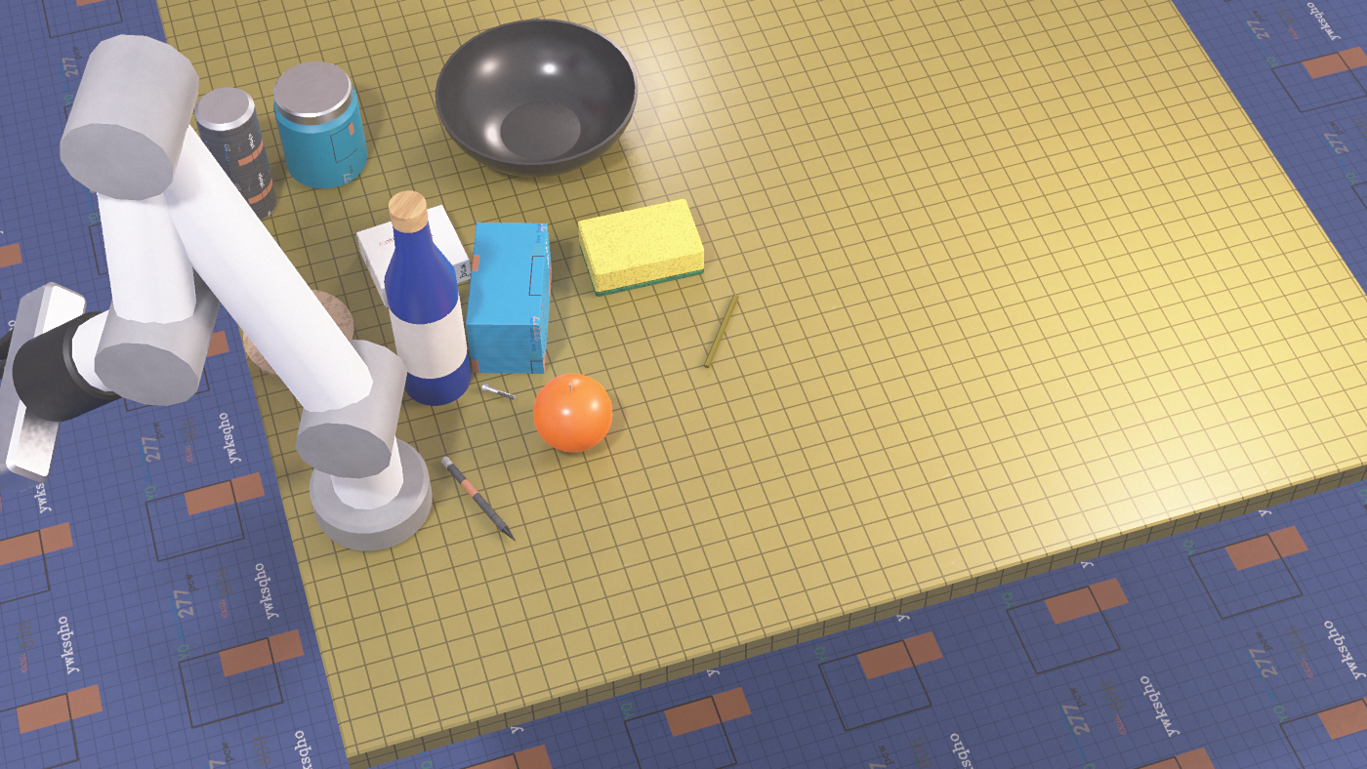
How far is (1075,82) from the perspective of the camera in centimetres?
210.7

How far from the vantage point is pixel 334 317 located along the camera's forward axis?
6.351 ft

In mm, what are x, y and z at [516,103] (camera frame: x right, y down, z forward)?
(-163, -273, 2091)

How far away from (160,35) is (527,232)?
5.290ft

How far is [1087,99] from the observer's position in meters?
2.09

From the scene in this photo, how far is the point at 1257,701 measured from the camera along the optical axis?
2.61 m

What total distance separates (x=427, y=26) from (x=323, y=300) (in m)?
0.36

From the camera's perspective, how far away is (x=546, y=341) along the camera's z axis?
6.288ft

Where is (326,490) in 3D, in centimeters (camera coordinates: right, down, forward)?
(-29.6, 8.8, 178.6)

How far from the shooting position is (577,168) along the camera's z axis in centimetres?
200.3

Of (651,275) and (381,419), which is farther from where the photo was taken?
(651,275)

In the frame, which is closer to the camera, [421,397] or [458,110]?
[421,397]

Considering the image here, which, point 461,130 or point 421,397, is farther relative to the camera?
point 461,130

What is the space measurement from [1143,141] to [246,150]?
33.20 inches

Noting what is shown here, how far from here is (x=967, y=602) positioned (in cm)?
269.5

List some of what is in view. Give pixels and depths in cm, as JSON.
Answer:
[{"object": "jar", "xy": [319, 125], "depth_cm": 196.5}, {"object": "bowl", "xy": [537, 97], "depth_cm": 209.6}]

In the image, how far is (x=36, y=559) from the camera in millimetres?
2748

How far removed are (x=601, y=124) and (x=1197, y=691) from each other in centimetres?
109.0
